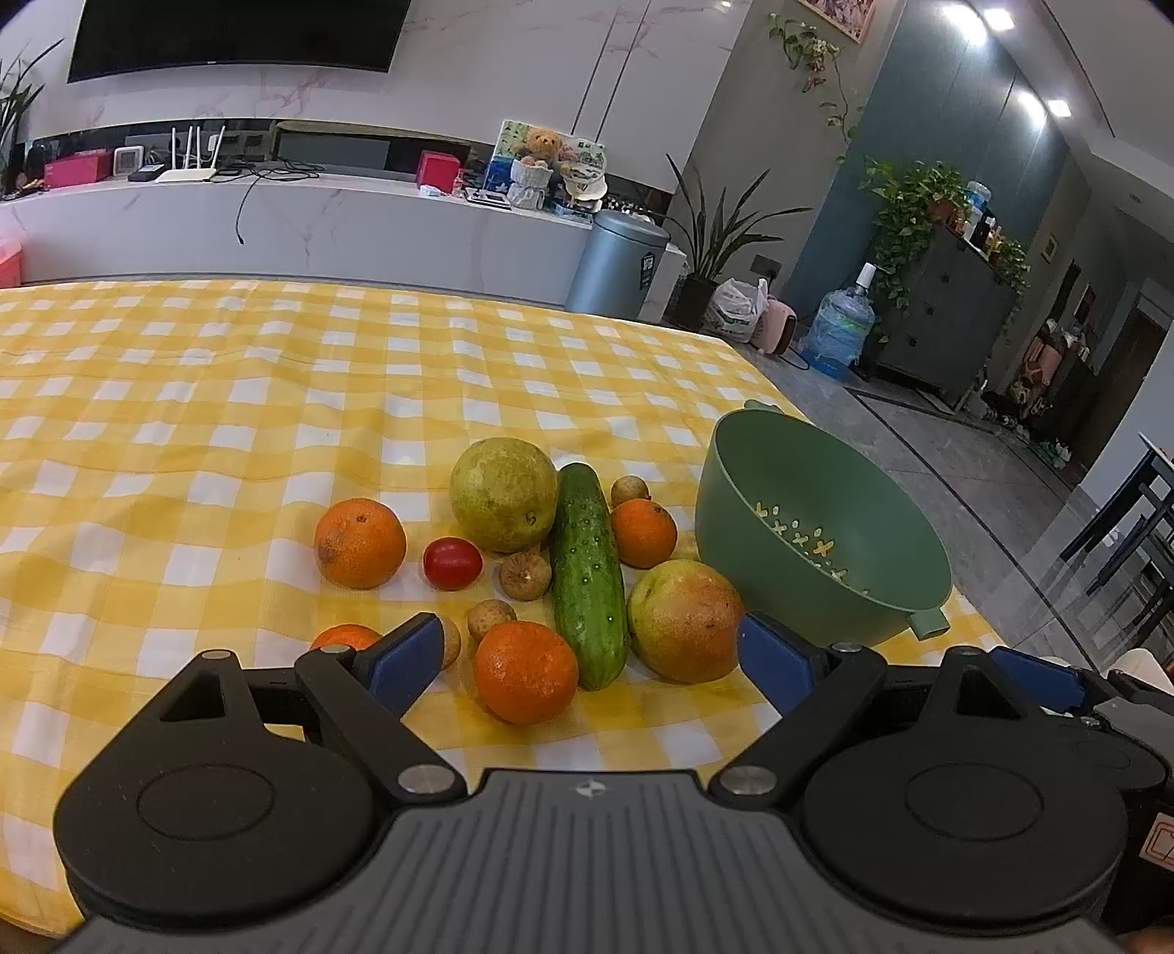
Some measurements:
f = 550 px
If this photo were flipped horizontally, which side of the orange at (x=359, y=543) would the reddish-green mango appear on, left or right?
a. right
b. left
b.

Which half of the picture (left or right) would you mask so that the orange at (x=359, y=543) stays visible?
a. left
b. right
b.

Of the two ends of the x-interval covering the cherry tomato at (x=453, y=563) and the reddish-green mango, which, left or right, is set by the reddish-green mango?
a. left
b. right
b.

